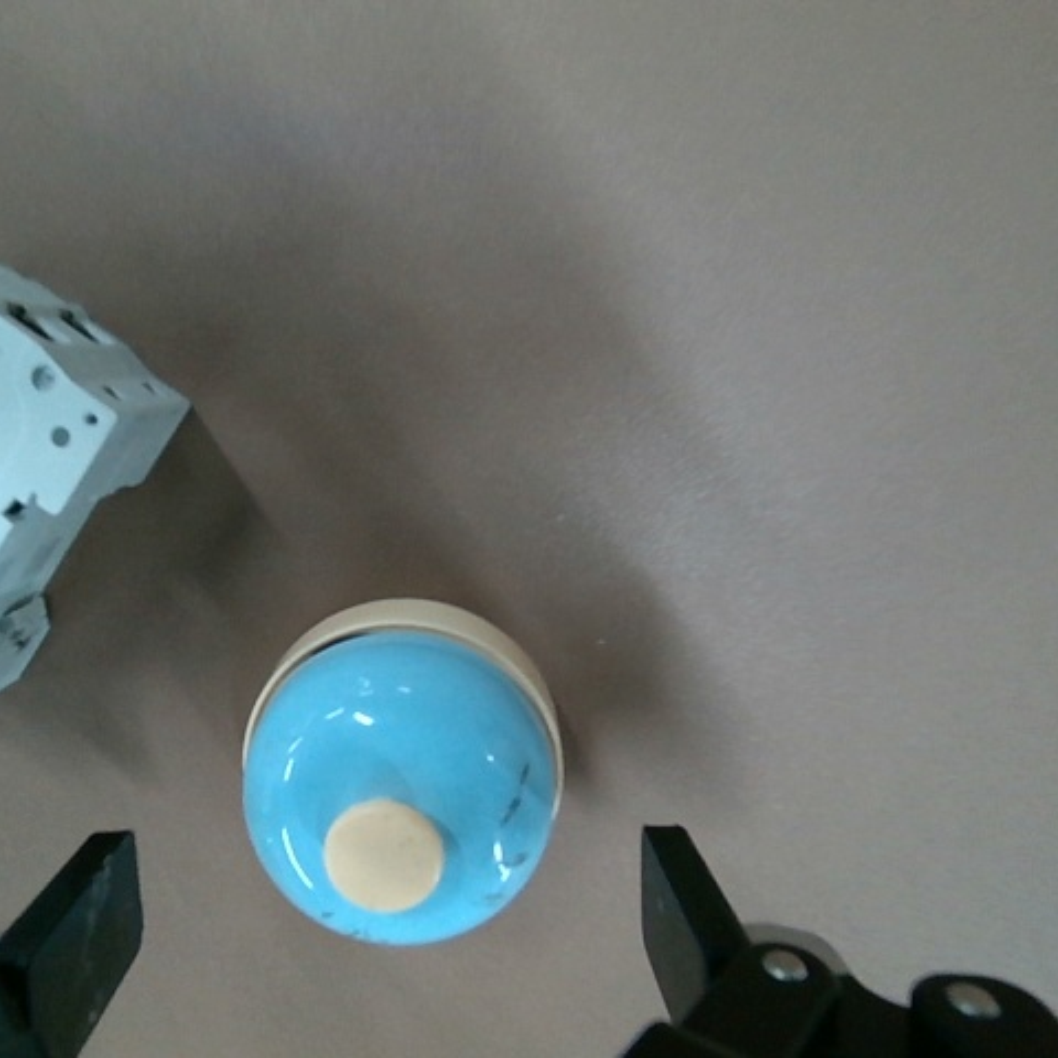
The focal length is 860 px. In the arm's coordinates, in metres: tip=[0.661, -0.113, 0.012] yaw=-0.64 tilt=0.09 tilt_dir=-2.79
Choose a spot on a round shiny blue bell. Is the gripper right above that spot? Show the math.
Round shiny blue bell: at (400, 801)
Spot straight below the gripper: (389, 842)
Offset right in the picture ≈ 0.004 m
Offset up in the picture ≈ 0.018 m
Picture right, in the arm's axes = (cos(yaw), sin(yaw)) = (cos(-0.64), sin(-0.64)) = (0.802, -0.597)
Picture up, in the arm's axes = (-sin(yaw), cos(yaw)) = (0.597, 0.802)
Move = offset right * picture right + offset up * picture up = 0.004 * (0.802, -0.597) + 0.018 * (0.597, 0.802) = (0.014, 0.012) m
Goal = tip + move = (0.661, -0.113) + (0.014, 0.012) = (0.675, -0.101) m
Length of the move = sqrt(0.014^2 + 0.012^2) = 0.018 m
Lined up (within 0.02 m)? 0.018 < 0.02, so yes
